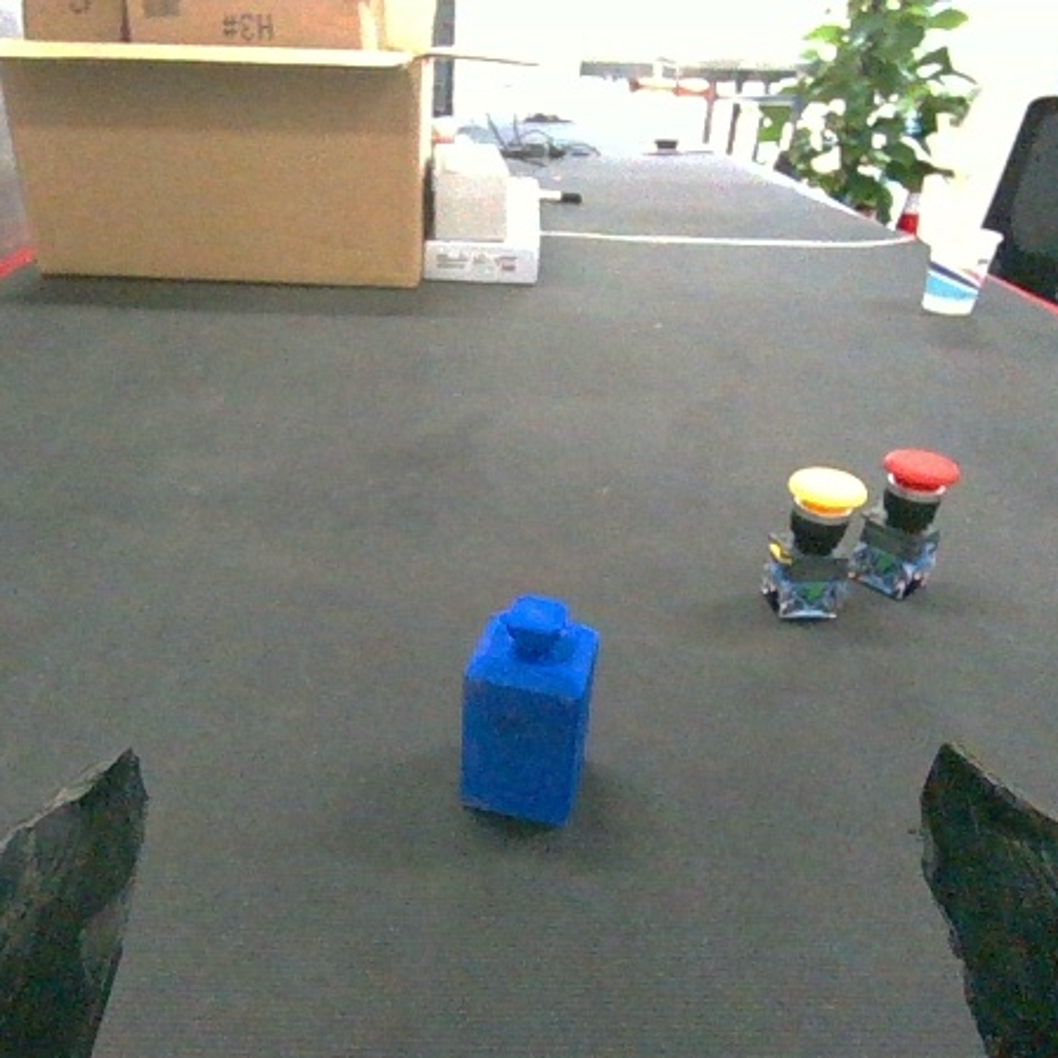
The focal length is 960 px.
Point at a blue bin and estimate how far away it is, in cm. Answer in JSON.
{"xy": [529, 682], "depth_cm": 36.2}
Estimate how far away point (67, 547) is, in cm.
59.0
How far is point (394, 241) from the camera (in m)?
1.096
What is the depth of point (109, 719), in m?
0.449
